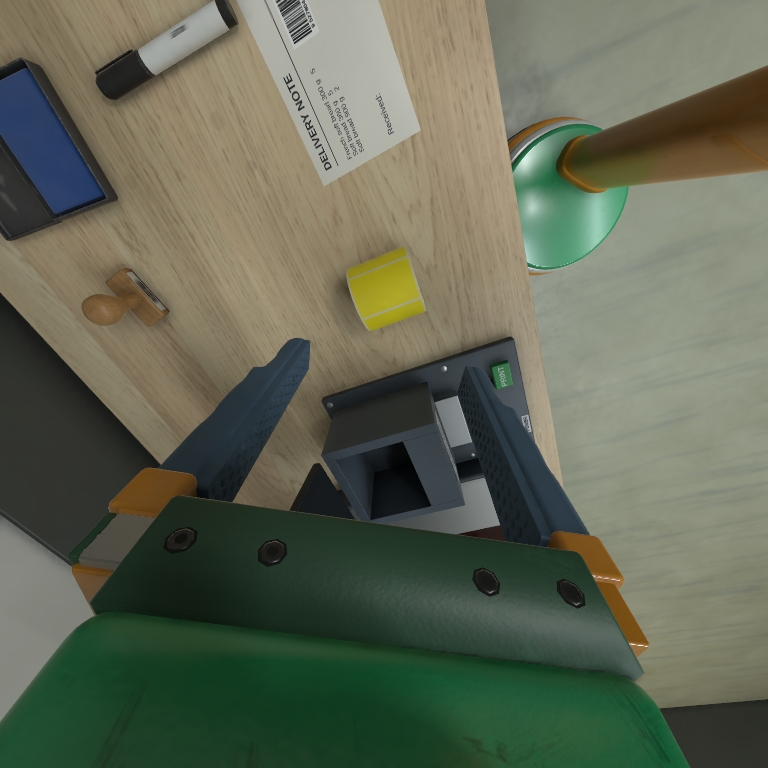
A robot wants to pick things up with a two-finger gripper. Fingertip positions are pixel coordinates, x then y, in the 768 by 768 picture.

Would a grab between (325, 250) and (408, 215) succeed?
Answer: No

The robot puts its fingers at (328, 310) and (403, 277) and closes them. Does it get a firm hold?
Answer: No

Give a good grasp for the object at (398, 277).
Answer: [[349, 303], [426, 274]]

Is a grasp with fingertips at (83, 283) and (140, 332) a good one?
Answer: Yes

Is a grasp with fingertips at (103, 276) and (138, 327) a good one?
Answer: Yes

